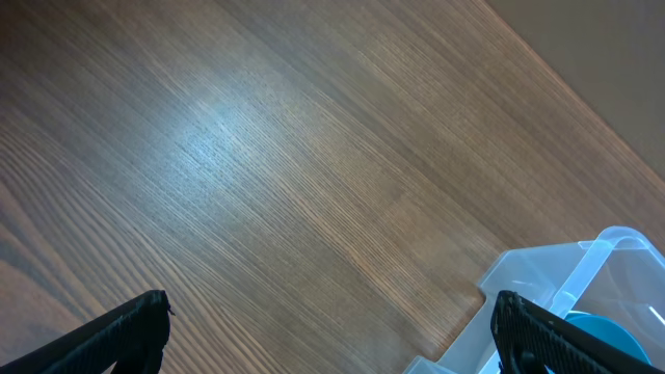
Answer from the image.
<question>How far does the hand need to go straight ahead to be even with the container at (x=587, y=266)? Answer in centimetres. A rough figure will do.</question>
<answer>14 centimetres.</answer>
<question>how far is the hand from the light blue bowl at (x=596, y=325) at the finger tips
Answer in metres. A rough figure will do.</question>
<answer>0.36 metres.</answer>
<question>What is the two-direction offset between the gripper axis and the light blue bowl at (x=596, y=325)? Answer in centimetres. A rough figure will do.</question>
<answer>Right 26 centimetres; down 19 centimetres.</answer>
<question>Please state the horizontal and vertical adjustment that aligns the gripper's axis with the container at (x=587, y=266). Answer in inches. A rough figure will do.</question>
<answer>Right 8 inches; down 4 inches.</answer>
